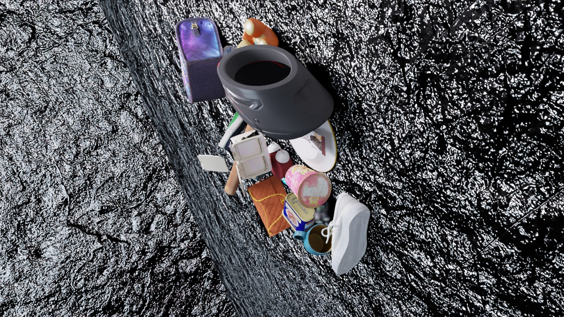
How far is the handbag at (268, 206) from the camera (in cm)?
130.7
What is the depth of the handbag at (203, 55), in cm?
126.1
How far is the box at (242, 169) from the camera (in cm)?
110.9
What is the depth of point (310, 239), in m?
1.118
